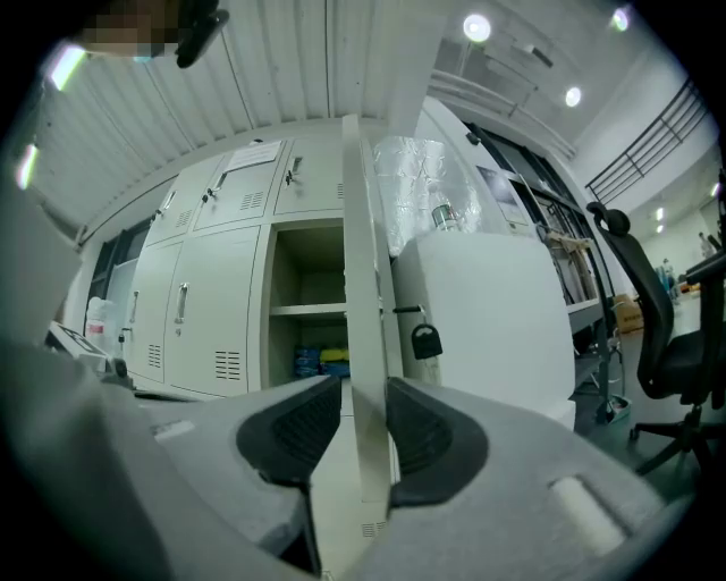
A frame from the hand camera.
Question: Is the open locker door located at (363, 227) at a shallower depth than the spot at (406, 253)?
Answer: Yes

